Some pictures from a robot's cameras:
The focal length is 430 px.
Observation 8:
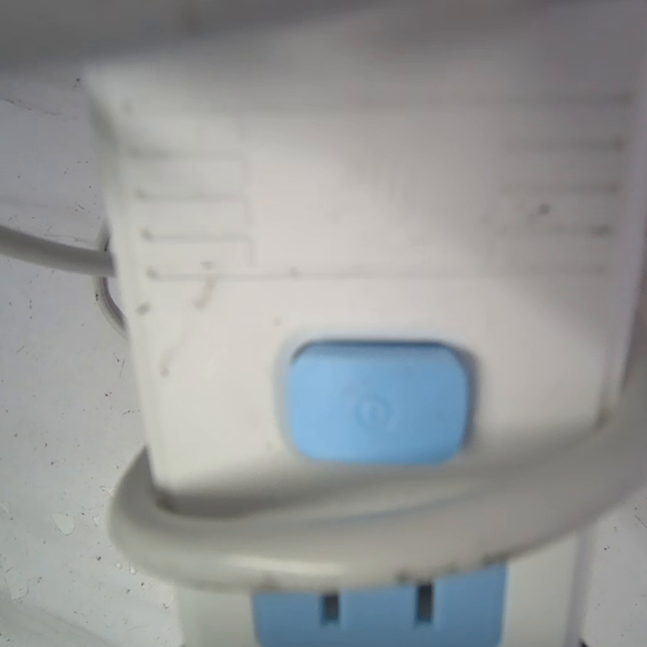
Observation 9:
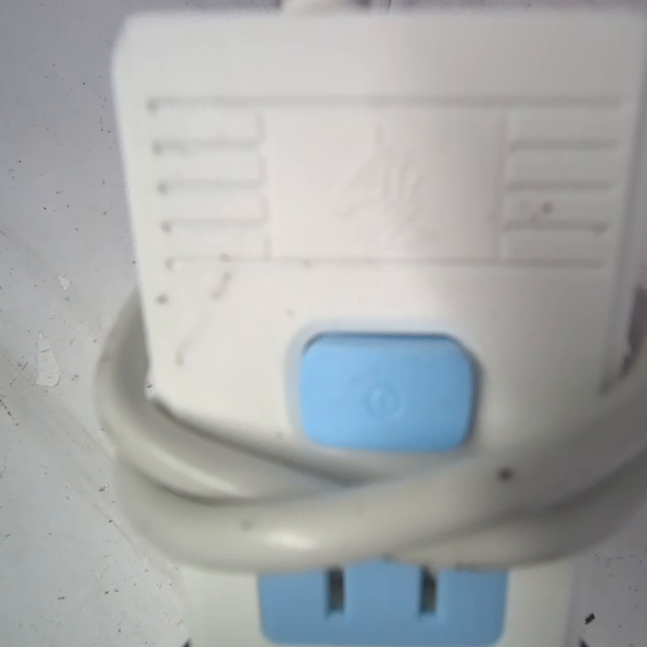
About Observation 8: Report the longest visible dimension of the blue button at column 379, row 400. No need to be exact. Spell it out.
Two centimetres.

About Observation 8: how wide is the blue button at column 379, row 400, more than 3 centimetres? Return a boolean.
False

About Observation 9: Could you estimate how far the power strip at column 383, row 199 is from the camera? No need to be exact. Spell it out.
Five centimetres.

